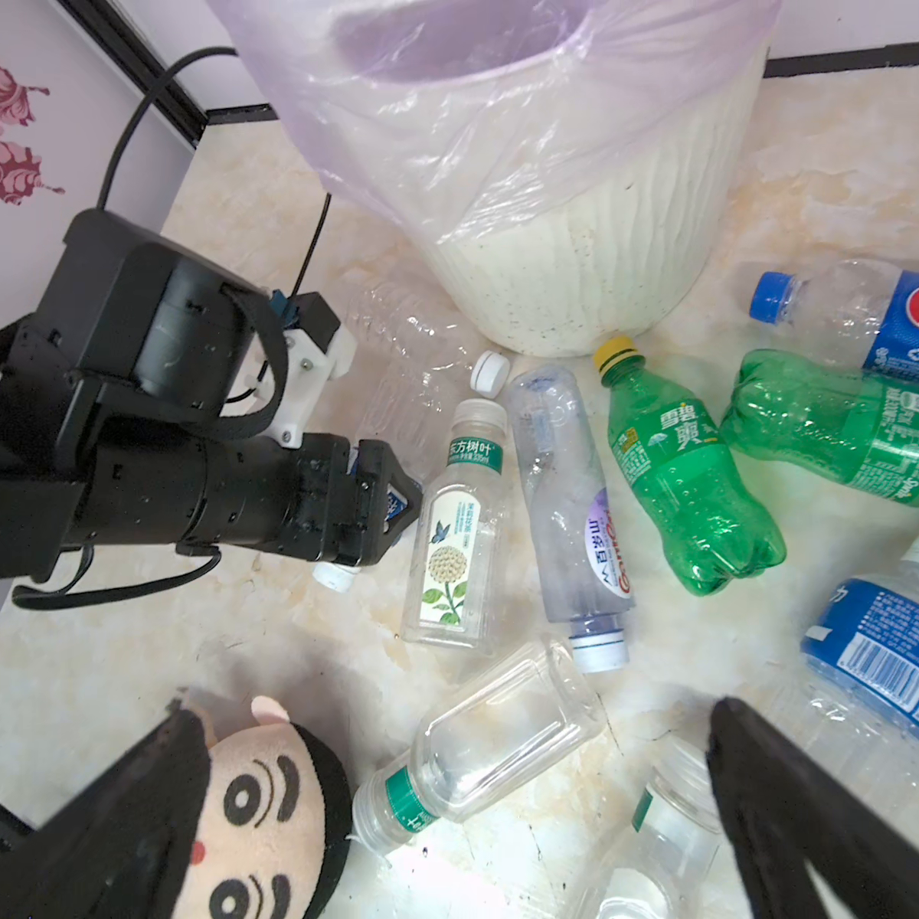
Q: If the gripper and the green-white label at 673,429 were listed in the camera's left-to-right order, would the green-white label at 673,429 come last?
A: Yes
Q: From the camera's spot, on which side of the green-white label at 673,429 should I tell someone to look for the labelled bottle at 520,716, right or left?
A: Left
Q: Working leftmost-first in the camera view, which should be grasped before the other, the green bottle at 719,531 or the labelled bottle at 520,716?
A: The labelled bottle
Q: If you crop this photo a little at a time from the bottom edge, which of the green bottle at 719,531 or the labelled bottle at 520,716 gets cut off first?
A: The labelled bottle
